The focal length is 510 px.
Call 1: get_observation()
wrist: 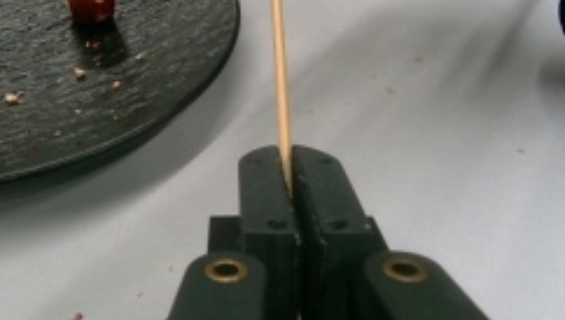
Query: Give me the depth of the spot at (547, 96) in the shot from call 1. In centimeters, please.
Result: 24.1
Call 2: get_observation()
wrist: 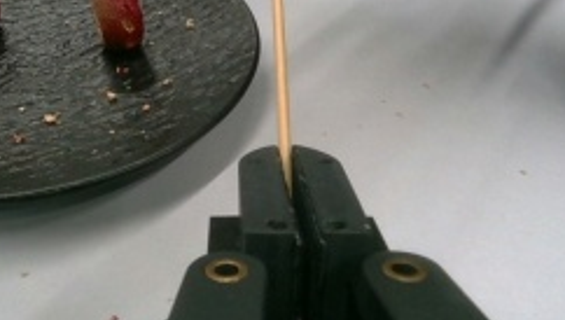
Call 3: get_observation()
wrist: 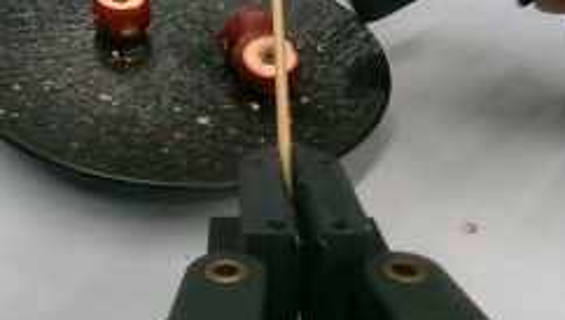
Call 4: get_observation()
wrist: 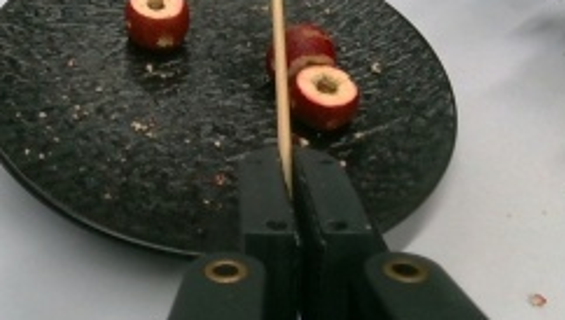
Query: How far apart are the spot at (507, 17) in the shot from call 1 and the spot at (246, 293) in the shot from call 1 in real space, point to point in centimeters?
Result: 27.3
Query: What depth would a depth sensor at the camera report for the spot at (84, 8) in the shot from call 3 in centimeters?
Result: 27.5
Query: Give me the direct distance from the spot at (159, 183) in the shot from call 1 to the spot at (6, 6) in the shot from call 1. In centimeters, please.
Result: 12.4
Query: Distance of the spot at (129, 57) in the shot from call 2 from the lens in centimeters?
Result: 23.4
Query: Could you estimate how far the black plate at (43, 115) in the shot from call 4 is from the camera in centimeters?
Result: 18.9
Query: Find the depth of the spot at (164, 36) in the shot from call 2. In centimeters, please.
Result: 24.8
